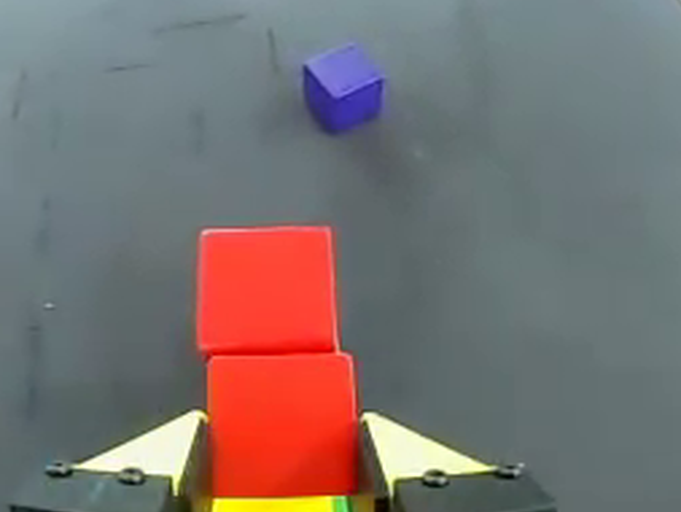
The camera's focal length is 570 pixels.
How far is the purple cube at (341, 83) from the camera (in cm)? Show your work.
True size ≈ 4.1 cm
Edges: (325, 51), (360, 121)
Apparent size = √((360 − 325)² + (121 − 51)²) = 78 px
Distance = focal length × true size / apparent size = 570 × 4.1 / 78 = 30.0 cm
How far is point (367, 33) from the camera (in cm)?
34.4
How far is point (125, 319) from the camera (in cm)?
25.4
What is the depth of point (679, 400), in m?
0.213
